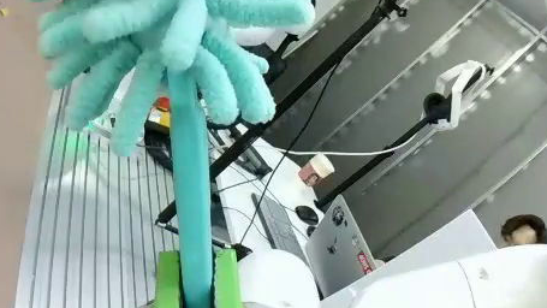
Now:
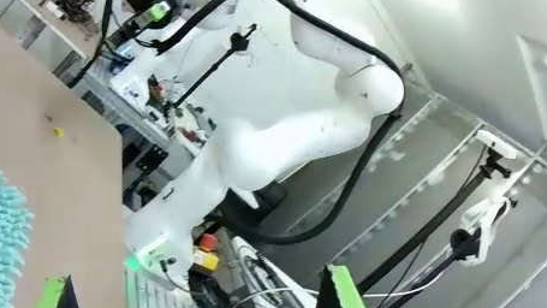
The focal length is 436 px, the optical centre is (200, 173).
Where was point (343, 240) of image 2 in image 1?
[346, 110]
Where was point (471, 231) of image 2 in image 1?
[446, 95]
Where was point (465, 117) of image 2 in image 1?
out of view
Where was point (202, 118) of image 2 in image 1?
out of view
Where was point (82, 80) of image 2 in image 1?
out of view
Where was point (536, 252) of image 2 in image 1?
[537, 131]
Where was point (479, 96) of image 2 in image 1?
out of view
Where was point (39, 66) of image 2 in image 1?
out of view
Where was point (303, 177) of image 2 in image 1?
[309, 49]
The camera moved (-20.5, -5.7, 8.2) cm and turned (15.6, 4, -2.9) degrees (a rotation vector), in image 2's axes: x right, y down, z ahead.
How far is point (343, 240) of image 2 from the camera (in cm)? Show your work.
In image 1: (346, 110)
Lens distortion: too large to triangulate
Depth ≈ 337.7 cm
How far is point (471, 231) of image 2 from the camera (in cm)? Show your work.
In image 1: (446, 95)
Lens distortion: too large to triangulate
Depth ≈ 132.4 cm
